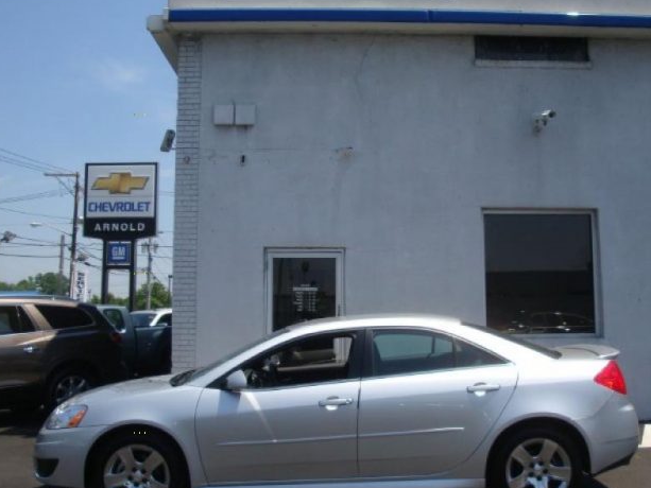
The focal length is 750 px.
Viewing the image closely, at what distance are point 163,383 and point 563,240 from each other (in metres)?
5.47

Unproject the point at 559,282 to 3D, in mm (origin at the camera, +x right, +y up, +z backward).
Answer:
(2888, -479, -9241)

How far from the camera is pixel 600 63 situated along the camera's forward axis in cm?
938

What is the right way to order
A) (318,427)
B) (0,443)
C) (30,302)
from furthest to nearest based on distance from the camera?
(30,302) > (0,443) > (318,427)

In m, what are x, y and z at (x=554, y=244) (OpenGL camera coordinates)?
(2.85, -0.01, -9.28)

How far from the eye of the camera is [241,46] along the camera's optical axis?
30.6ft

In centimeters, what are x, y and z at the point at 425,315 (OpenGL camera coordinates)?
(82, -59, -615)

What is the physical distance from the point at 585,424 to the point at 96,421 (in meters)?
3.56

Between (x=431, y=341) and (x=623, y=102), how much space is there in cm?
523

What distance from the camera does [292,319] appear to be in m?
9.08

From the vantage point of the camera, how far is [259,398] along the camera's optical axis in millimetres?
5567

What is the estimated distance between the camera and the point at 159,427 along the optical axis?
5495mm

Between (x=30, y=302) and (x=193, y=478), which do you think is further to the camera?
(x=30, y=302)

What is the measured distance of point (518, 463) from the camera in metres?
5.51

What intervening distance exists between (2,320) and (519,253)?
676cm

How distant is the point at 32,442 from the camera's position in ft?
28.3

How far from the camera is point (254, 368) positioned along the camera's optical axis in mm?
5782

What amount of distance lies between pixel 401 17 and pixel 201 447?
5795 mm

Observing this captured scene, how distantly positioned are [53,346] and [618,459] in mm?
7415

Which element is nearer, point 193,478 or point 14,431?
point 193,478

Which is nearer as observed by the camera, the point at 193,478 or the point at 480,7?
the point at 193,478

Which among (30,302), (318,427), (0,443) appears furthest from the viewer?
(30,302)

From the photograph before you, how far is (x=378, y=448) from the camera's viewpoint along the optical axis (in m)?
5.47
